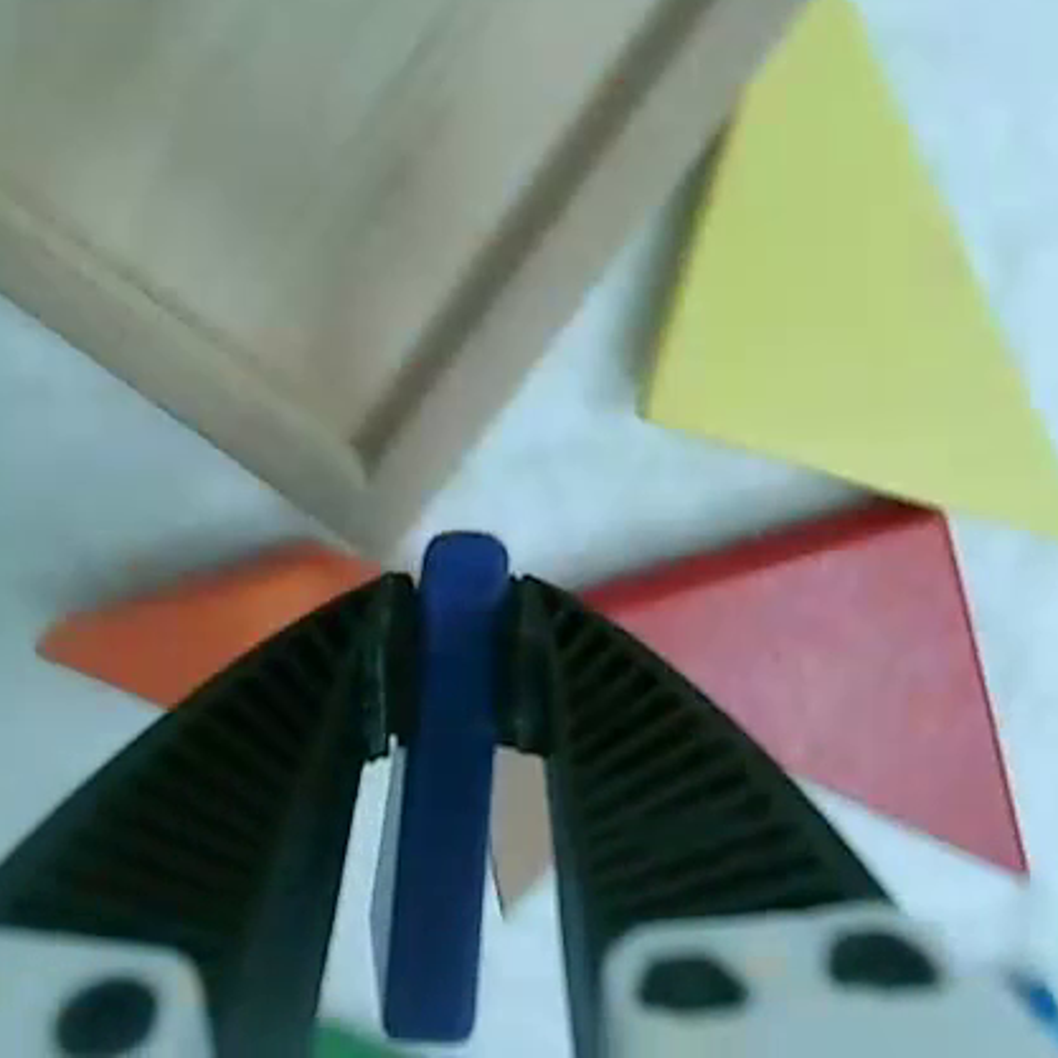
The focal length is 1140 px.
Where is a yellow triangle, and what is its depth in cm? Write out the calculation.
Pixel: (830, 341)
Edge pixels: (647, 401), (965, 259)
Size in pixels = √((965 − 647)² + (401 − 259)²) = 348 px
Real size ≈ 4.6 cm
Depth = focal length × real size / size in pixels = 1140 × 4.6 / 348 = 15.1 cm
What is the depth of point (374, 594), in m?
0.126
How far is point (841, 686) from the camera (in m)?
0.179
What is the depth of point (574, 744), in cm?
10.2
